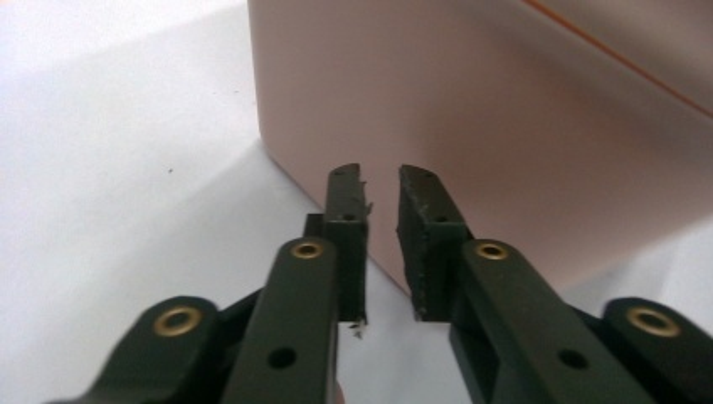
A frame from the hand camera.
Figure out the depth difference between the point at (670,241) and the closer point at (138,233)
Use centimetres. Tell me briefly. -> 5.3 cm behind.
Any idea how far the point at (155,106) is from the point at (177,271) (centimetres)? Answer in a sentence. -> It comes to 9.9 cm.
Seen from the camera, which is farther off, the point at (155,106) or the point at (34,372)? Answer in a sentence. -> The more distant is the point at (155,106).
Range to the point at (330,140) (centimetres)? Tell me briefly. -> 13.8 cm or so.
Is the camera more than 30 cm away from the point at (177,271)? -> No.
From where this photo was taken, how far away is the point at (24,300) (centimetres)? Tell me briefly. -> Looks like 13.8 cm.
